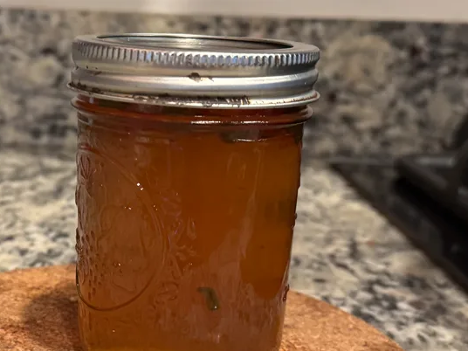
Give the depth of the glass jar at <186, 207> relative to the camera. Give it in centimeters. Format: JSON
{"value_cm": 34.2}
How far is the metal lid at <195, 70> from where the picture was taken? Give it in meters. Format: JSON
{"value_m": 0.326}
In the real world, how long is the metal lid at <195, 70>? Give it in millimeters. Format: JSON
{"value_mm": 70}
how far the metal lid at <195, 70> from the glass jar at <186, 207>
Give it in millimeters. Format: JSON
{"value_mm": 41}
